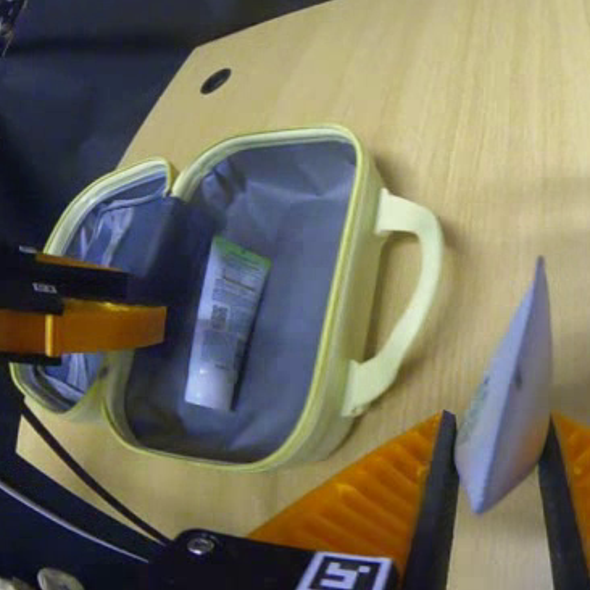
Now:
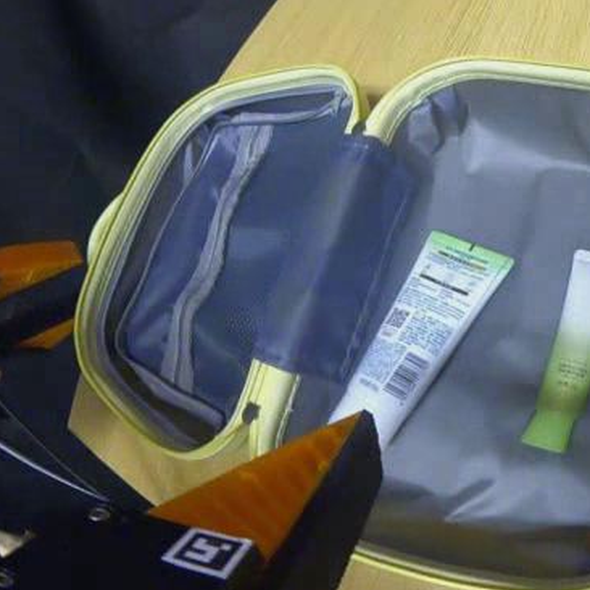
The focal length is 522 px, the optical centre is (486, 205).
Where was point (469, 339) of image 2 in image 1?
[259, 317]
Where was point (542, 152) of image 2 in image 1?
[289, 191]
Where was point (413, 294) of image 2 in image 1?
[220, 293]
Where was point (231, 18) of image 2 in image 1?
[121, 133]
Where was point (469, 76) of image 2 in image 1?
[237, 148]
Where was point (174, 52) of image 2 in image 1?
[82, 168]
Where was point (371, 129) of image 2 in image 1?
[175, 193]
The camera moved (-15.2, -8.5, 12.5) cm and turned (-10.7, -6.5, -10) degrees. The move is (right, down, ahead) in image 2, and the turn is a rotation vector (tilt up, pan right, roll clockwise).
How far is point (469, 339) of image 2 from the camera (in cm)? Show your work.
Match in image 1: (259, 317)
Lens distortion: too large to triangulate
Depth by eye ≈ 29.4 cm
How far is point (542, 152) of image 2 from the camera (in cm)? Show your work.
Match in image 1: (289, 191)
Lens distortion: too large to triangulate
Depth by eye ≈ 33.7 cm
